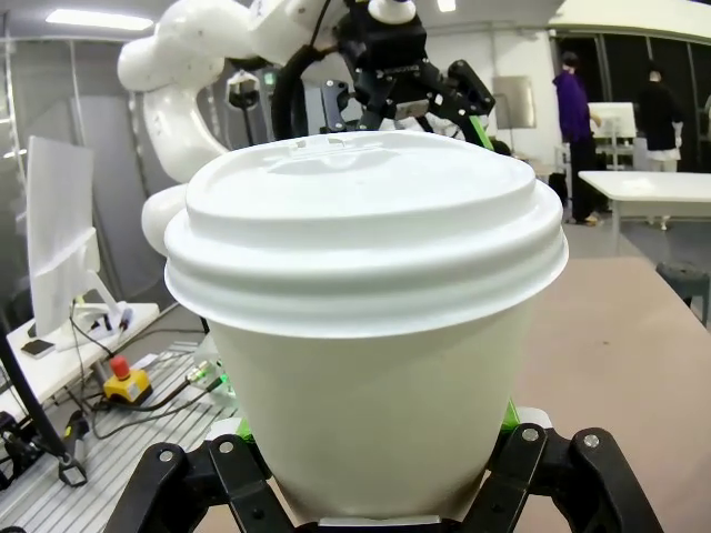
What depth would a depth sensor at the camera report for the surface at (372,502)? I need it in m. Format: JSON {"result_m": 0.09}
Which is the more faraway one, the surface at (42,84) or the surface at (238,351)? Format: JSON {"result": "surface at (42,84)"}
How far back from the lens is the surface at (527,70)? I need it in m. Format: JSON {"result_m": 5.10}
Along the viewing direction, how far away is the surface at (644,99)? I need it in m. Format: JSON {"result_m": 2.96}
